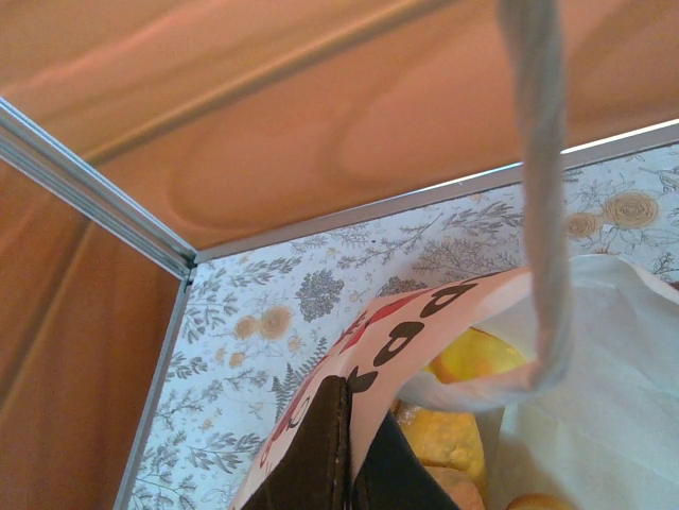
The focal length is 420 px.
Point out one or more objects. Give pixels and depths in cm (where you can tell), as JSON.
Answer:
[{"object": "table cover", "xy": [308, 296], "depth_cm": 46.0}, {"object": "walls", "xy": [318, 105], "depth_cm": 41.6}, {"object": "paper bag", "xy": [626, 404]}, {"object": "twisted white cord handle", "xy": [541, 213]}]

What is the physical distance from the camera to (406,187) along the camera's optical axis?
49.9cm

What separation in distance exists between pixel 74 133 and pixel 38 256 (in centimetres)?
14.4

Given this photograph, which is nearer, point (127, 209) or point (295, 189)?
point (295, 189)

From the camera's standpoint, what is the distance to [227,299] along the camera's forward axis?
516 millimetres

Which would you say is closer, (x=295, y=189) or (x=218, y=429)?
(x=218, y=429)

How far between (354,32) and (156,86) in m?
0.202

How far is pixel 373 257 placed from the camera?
44.8 cm

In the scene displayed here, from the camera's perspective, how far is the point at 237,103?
1.373 ft

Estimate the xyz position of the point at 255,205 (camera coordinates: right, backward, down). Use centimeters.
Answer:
(-11.1, -54.3, -6.3)

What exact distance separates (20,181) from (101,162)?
0.084 meters

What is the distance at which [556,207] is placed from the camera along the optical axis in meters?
0.383

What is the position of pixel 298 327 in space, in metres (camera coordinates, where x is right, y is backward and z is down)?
(-0.044, -0.443, 0.079)

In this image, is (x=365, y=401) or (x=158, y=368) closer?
(x=365, y=401)

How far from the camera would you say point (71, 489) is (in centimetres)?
43.7

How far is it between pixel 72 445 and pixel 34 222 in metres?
0.251

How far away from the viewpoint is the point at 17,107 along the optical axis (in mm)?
433

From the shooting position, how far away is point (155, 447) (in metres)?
0.441
